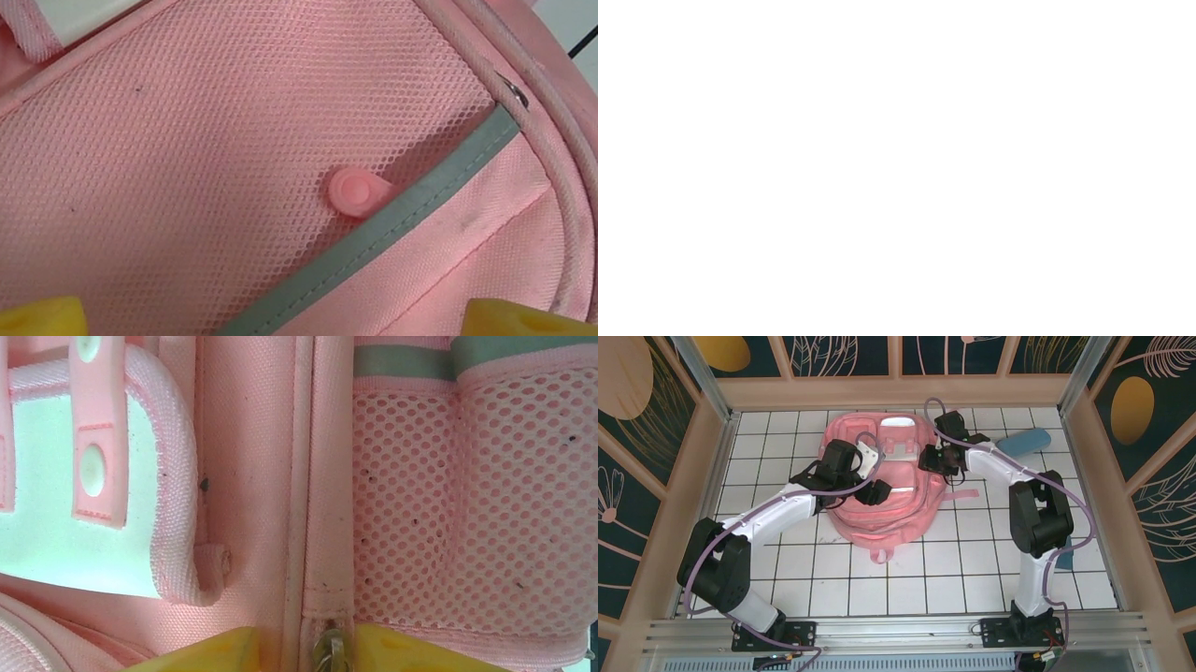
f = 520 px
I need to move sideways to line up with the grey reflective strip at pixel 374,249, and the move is 26 mm to the right.
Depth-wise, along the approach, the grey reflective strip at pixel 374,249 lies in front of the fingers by 38 mm.
